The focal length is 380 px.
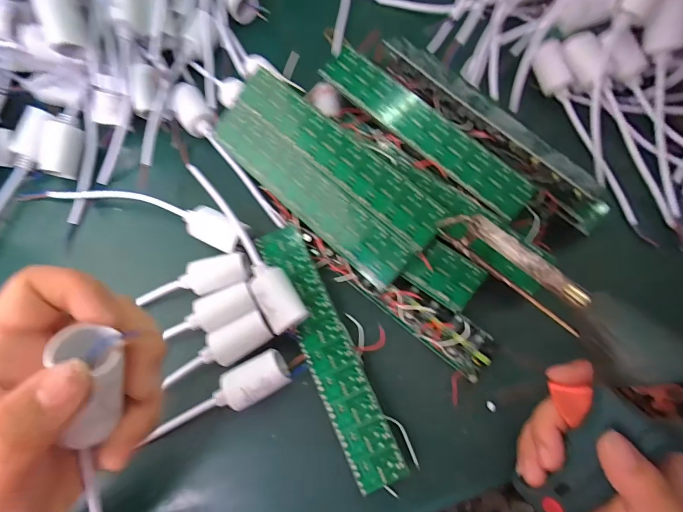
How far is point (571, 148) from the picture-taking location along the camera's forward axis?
1.152 feet

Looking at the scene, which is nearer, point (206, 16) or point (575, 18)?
point (575, 18)

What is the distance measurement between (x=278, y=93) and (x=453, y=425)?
0.29 m

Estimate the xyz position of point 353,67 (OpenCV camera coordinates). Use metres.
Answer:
(0.010, -0.161, 0.322)

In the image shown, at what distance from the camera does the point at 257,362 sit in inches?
10.47

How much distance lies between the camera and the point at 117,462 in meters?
0.16

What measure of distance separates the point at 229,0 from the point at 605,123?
0.38 metres

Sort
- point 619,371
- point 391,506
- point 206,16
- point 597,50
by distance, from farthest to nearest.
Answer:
point 206,16 → point 597,50 → point 391,506 → point 619,371

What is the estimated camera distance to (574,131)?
349mm

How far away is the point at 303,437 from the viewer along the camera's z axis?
286mm

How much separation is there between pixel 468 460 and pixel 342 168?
23.4cm

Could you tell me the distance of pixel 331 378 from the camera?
10.84 inches

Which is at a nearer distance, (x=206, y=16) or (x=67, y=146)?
(x=67, y=146)

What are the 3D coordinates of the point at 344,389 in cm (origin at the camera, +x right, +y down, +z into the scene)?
(0.2, 9.7, 27.2)

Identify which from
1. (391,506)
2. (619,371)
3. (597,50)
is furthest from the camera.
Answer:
(597,50)

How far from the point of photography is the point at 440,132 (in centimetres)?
30.8

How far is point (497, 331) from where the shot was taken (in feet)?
0.99

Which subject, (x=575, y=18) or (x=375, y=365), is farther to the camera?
(x=575, y=18)

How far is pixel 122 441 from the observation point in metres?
0.16

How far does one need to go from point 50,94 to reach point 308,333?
0.34 metres

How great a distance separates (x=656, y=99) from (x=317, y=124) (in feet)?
1.00

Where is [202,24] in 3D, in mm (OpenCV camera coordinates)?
(-136, -227, 369)

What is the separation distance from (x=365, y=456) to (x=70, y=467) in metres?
0.17
